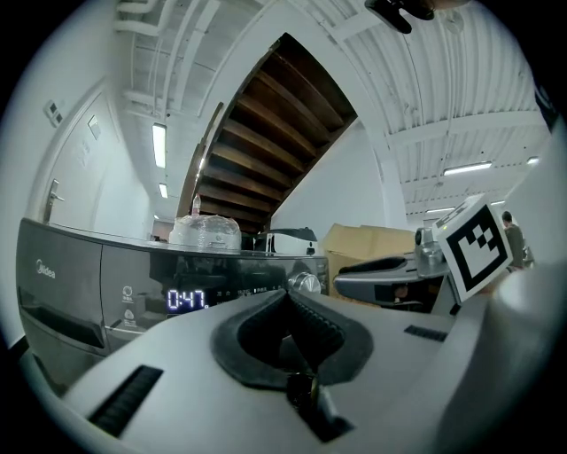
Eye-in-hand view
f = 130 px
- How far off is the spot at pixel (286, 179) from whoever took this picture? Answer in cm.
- Approximately 185.1 centimeters.
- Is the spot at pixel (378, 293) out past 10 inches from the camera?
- No.
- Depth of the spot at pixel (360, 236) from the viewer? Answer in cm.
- Approximately 75.1 centimeters.
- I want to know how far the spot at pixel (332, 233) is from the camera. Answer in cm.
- Approximately 87.0 centimeters.
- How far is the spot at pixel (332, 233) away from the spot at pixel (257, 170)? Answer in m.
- Approximately 1.169 meters.
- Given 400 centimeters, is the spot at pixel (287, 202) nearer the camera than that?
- Yes.
